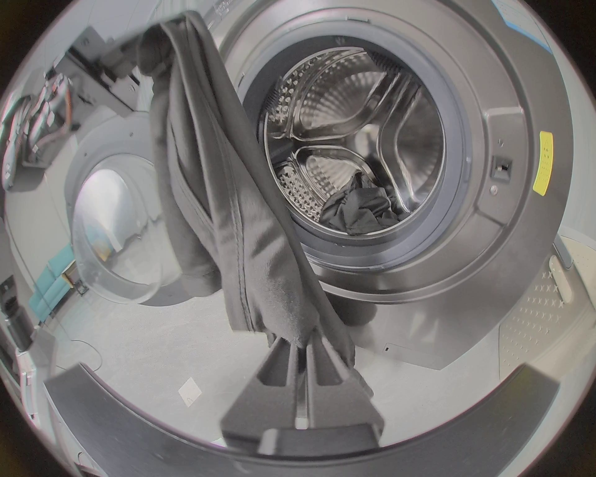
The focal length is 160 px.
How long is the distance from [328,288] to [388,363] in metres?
0.295

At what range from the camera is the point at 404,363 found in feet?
1.004

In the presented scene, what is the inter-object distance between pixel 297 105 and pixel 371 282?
0.524 m

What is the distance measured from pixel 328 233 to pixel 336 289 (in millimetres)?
111

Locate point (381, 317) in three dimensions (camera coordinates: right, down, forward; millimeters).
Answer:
(152, 147, 258)

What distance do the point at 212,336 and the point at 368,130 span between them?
2.734ft

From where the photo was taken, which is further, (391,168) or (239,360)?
(239,360)

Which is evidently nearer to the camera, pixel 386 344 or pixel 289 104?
pixel 386 344

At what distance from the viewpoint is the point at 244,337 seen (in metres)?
0.486

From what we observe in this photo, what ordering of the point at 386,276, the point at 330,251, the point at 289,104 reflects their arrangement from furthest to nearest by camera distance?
the point at 289,104, the point at 330,251, the point at 386,276

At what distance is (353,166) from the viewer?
429 millimetres

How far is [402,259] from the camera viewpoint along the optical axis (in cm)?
18.1

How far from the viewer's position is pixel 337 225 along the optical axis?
1.065 ft

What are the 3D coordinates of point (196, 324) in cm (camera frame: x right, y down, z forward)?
(-43.5, 36.5, 55.9)

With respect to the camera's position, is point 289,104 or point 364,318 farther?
point 289,104

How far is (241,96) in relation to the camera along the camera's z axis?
176mm

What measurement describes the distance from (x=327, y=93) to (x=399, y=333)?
1.982 ft

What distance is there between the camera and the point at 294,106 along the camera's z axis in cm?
41.4

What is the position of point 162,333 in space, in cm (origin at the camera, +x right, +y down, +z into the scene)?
(-62.2, 43.6, 52.3)

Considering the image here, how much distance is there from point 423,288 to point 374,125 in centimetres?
37.9

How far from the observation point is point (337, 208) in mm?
342

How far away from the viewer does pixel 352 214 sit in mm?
284

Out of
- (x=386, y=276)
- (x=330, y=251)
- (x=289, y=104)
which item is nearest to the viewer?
(x=386, y=276)
